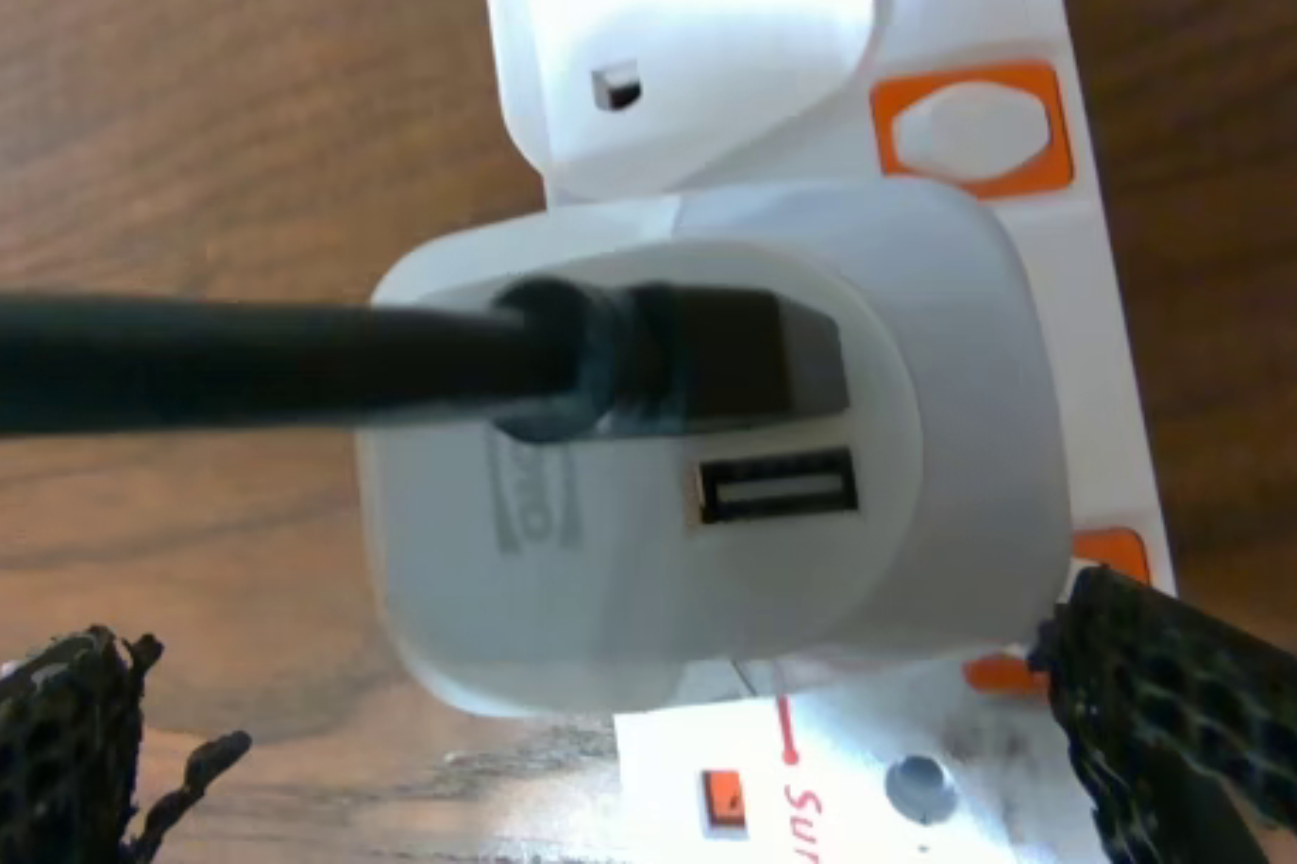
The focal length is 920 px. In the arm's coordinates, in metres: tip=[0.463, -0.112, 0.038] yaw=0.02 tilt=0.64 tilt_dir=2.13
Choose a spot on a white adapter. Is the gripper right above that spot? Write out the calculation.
White adapter: pixel (604, 565)
Spot straight below the gripper: (559, 687)
Gap right in the picture ≈ 0.008 m
Gap up in the picture ≈ 0.014 m
Picture right, in the arm's axes = (cos(yaw), sin(yaw)) = (cos(0.02), sin(0.02)) = (1.000, 0.020)
Picture up, in the arm's axes = (-sin(yaw), cos(yaw)) = (-0.020, 1.000)
Move = gap right * picture right + gap up * picture up = 0.008 * (1.000, 0.020) + 0.014 * (-0.020, 1.000) = (0.008, 0.014) m
Target = tip + move = (0.463, -0.112) + (0.008, 0.014) = (0.471, -0.098) m
Distance to move = sqrt(0.008^2 + 0.014^2) = 0.016 m
Lined up (within 0.02 m)? 0.016 < 0.02, so yes
